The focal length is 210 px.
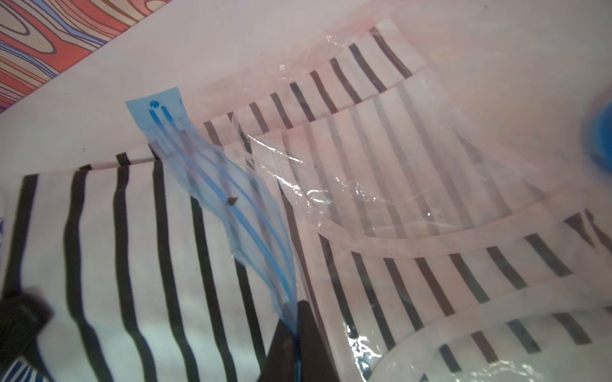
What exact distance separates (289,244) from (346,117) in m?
0.103

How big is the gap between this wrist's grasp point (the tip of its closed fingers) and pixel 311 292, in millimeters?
60

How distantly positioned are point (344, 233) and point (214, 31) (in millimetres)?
271

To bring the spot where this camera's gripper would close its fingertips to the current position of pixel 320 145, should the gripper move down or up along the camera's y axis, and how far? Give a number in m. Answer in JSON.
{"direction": "up", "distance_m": 0.084}

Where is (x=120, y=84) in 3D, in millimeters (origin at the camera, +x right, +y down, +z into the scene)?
(-252, -142, 305)

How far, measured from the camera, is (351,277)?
147 millimetres

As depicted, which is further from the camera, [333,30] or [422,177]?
[333,30]

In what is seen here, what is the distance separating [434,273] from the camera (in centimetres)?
13.3

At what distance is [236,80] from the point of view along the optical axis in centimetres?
22.7

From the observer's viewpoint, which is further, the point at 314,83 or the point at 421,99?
the point at 314,83

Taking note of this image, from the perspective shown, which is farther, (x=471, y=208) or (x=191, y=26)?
(x=191, y=26)

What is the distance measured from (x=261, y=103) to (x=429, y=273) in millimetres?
186

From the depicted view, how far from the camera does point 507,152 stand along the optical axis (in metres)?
0.133

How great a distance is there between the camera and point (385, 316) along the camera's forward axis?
0.137 m

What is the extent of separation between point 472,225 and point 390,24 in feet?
0.526

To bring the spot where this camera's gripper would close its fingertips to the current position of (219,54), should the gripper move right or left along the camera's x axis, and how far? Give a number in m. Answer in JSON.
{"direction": "left", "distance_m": 0.090}

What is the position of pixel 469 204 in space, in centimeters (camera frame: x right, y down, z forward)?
(10.8, 0.8, 13.3)

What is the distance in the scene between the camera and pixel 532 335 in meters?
0.113

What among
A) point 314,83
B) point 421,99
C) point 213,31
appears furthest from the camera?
point 213,31

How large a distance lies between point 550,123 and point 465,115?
0.141ft

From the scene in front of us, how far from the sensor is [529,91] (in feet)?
0.449

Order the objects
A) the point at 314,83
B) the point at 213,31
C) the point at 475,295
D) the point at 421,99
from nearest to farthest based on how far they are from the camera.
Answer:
the point at 475,295 → the point at 421,99 → the point at 314,83 → the point at 213,31

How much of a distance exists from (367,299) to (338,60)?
18.0cm

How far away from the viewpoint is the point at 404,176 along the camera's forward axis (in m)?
0.148

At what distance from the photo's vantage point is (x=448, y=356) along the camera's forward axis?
12.3cm

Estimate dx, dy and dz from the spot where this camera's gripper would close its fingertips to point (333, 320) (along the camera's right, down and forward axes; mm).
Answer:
(24, 31, 50)

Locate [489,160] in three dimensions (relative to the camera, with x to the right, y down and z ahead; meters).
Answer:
(0.121, -0.018, 0.135)
